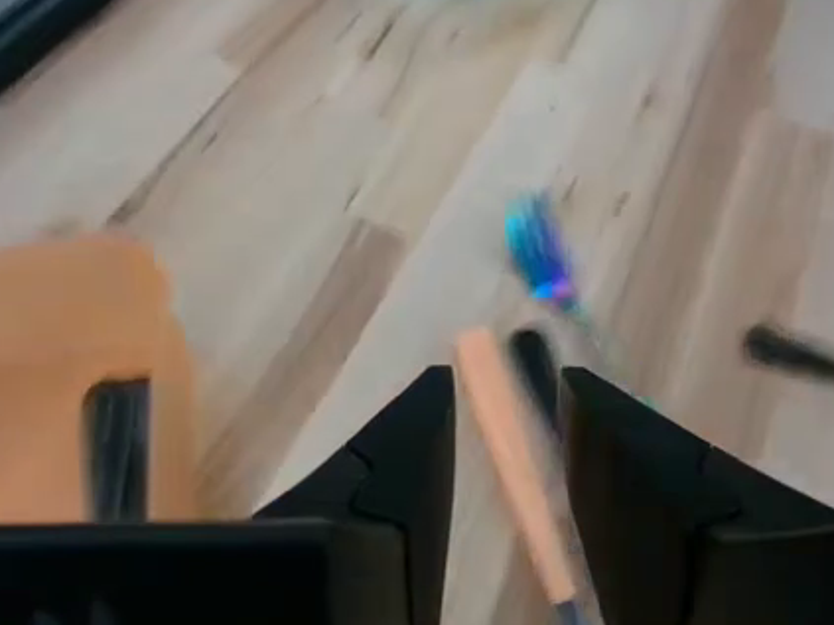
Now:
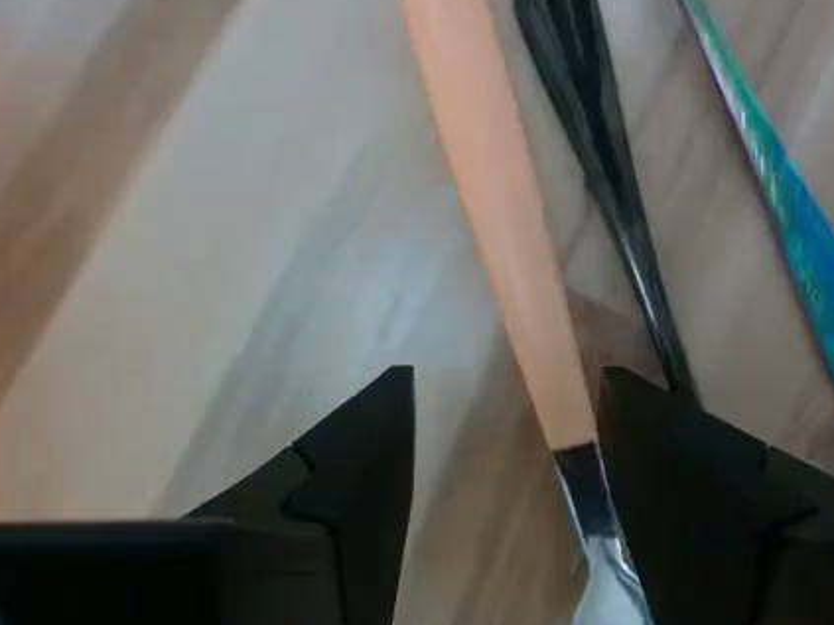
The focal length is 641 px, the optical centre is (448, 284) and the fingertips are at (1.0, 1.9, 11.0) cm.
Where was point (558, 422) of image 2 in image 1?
[555, 591]
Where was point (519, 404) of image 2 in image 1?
[530, 583]
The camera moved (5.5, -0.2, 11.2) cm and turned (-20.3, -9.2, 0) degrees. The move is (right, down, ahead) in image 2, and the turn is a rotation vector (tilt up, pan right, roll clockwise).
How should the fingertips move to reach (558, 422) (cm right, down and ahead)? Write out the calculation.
Same point in image 1: (555, 591)
Lens distortion: small
With the camera's turn undone = (555, 591) rotated by (20.3, 9.2, 0) degrees = (650, 349)
Parallax in x = 650 - 558 = 92 px
Pixels from centre = 650 - 448 = 202 px
Depth = (focal length × move right - pixels from centre × move ahead) / parallax = (641 × 5.5 - 202 × 11.2) / 92 = (3525.5 - 2262.4) / 92 = 1263.1 / 92 = 13.7 cm
Right of the camera = (x - centre x) × depth / focal length = (558 - 448) × 13.7 / 641 = 2.4 cm
Down from the camera = (y - centre y) × depth / focal length = (422 - 284) × 13.7 / 641 = 2.9 cm
From the fingertips = (right, down, depth) - fingertips = (2.4, 2.9, 13.7) - (1.0, 1.9, 11.0) = (1.4, 1.0, 2.7) cm
Is that point where the fingertips would close? no
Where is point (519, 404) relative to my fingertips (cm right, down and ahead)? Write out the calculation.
Same point in image 1: (530, 583)
Lens distortion: small
With the camera's turn undone = (530, 583) rotated by (20.3, 9.2, 0) degrees = (626, 342)
Parallax in x = 626 - 519 = 107 px
Pixels from centre = 626 - 448 = 178 px
Depth = (focal length × move right - pixels from centre × move ahead) / parallax = (641 × 5.5 - 178 × 11.2) / 107 = (3525.5 - 1993.6) / 107 = 1531.9 / 107 = 14.3 cm
Right of the camera = (x - centre x) × depth / focal length = (519 - 448) × 14.3 / 641 = 1.6 cm
Down from the camera = (y - centre y) × depth / focal length = (404 - 284) × 14.3 / 641 = 2.7 cm
From the fingertips = (right, down, depth) - fingertips = (1.6, 2.7, 14.3) - (1.0, 1.9, 11.0) = (0.6, 0.8, 3.3) cm
Is that point where the fingertips would close? no
